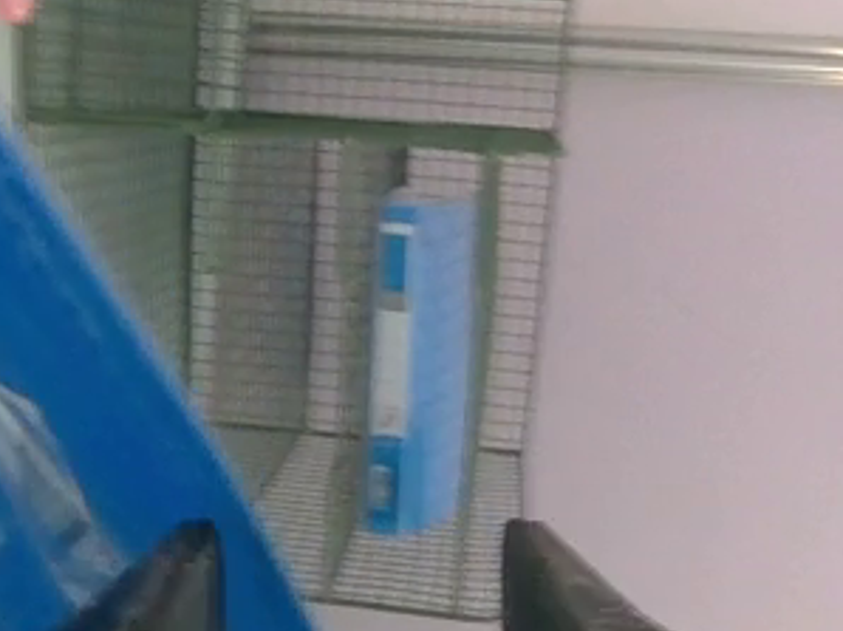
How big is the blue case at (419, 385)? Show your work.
True size: about 15.9 cm
Edge pixels: (415, 531), (426, 203)
Size in the image = sqrt((426 - 415)^2 + (531 - 203)^2) = 328 px
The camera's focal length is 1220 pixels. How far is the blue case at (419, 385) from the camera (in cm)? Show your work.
Distance from the camera = focal length * true size / size in the image = 1220 * 15.9 / 328 = 59.1 cm
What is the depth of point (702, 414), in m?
0.954
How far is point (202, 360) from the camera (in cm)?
91.1
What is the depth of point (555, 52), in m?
1.020
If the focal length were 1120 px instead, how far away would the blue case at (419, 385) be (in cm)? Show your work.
Distance from the camera = focal length * true size / size in the image = 1120 * 15.9 / 328 = 54.3 cm
